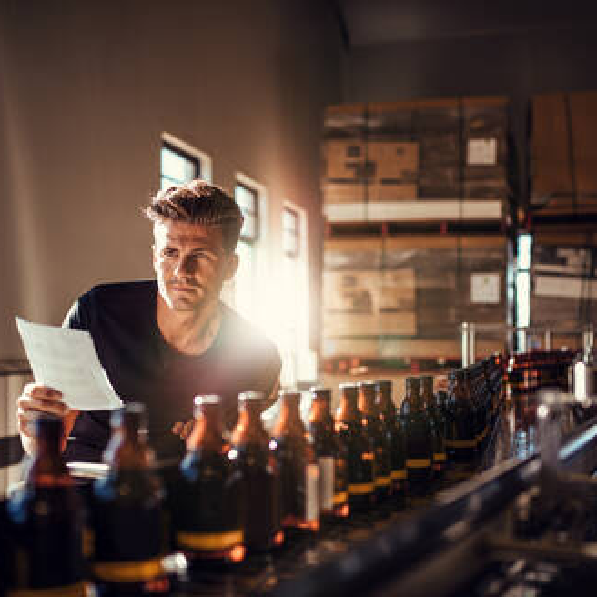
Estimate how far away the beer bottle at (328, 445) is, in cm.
139.6
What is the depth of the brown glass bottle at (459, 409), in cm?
213.1
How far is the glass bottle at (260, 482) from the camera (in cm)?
117.4
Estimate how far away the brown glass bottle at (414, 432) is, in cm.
174.1
